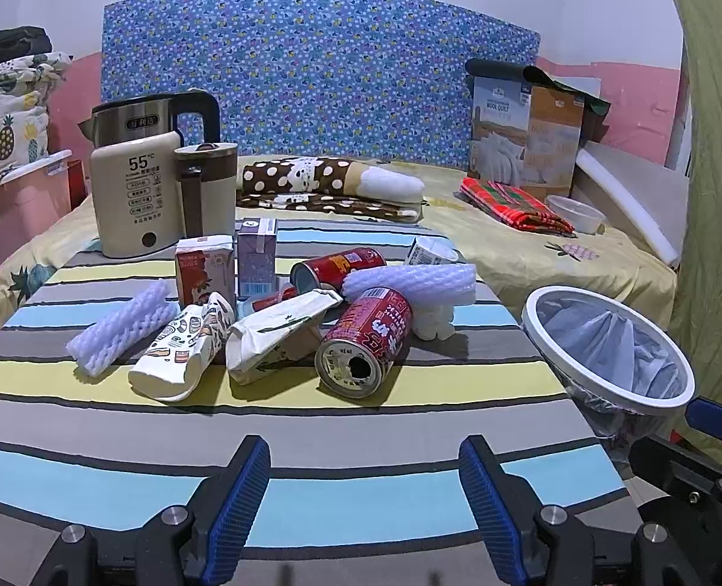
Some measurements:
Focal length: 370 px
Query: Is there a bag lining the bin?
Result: Yes, the bin has a plastic bag inside it.
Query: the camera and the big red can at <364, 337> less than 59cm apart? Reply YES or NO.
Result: YES
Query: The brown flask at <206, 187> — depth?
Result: The depth is 42.3cm.
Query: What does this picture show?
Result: A robot gripper faces a striped surface holding a kettle, a jug, drink cans, cartons and packaging, with a lined bin to the right and a bed behind.
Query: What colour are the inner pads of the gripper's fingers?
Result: The inner pads are blue.
